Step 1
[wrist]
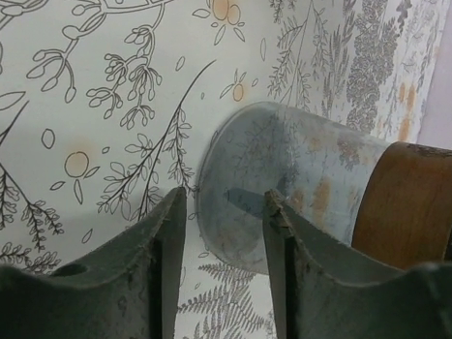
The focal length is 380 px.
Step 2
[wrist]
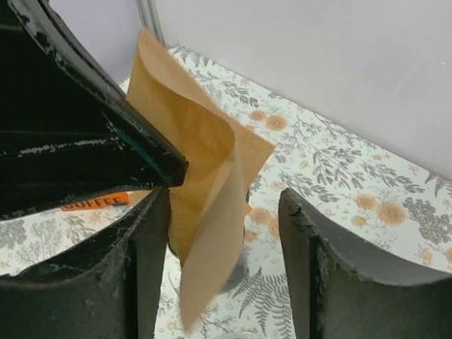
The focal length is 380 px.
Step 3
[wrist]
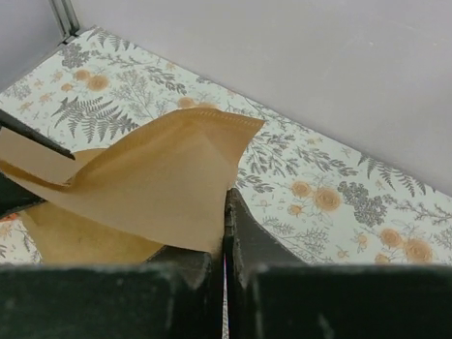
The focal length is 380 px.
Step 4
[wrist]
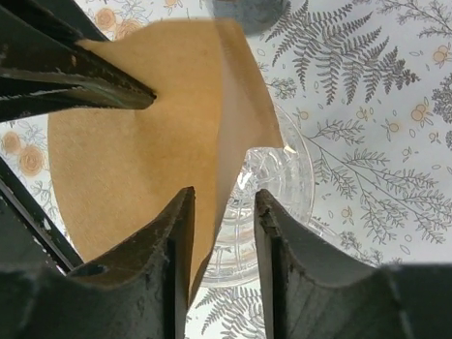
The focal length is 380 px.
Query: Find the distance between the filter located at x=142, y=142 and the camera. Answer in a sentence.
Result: Along the camera's viewing axis, the filter located at x=142, y=142 is 170 mm out.
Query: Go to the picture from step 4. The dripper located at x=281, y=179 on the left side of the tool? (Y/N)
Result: N
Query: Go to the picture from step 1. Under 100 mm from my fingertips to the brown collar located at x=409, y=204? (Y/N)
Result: Y
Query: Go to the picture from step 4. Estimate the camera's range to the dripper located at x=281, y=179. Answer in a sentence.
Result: Along the camera's viewing axis, the dripper located at x=281, y=179 is 397 mm out.
